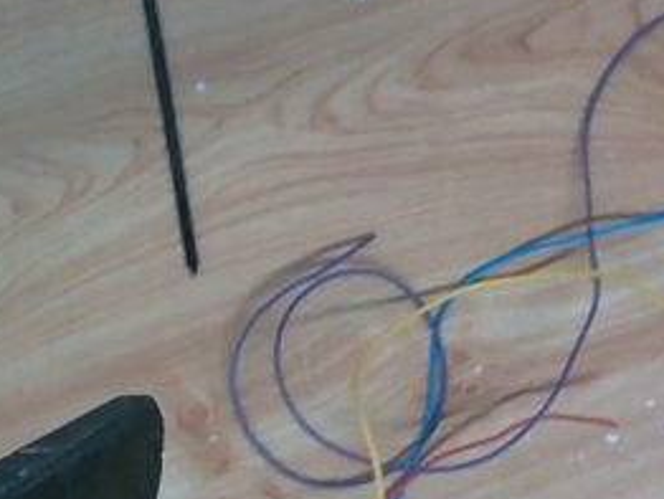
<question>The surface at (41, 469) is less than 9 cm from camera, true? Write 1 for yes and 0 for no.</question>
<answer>0</answer>
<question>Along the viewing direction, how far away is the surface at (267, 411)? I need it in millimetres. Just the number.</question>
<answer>338</answer>
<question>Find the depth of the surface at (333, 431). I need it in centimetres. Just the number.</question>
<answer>33.5</answer>
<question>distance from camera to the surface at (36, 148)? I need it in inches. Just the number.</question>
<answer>13.9</answer>
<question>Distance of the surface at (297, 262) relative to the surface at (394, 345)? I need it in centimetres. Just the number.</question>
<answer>4.3</answer>
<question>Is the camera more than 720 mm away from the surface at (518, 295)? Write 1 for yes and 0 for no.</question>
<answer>0</answer>
